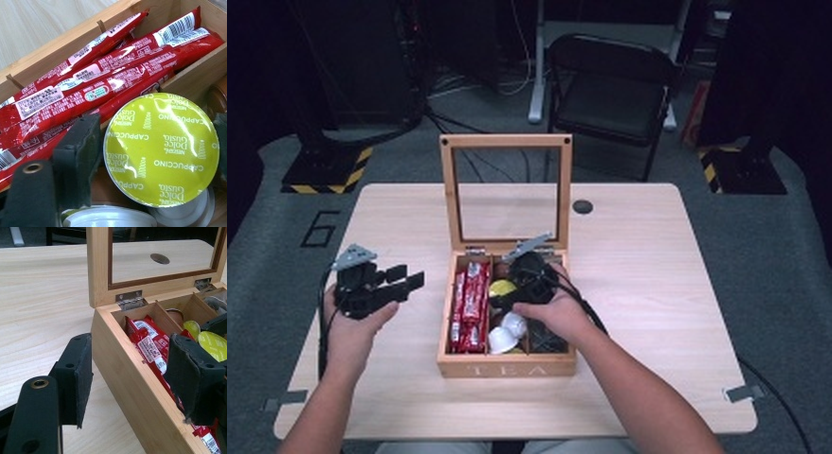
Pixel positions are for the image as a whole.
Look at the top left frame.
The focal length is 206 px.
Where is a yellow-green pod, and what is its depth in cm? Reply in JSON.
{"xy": [161, 149], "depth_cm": 8.0}
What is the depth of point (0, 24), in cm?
28.6
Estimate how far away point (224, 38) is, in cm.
14.0
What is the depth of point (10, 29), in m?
0.277
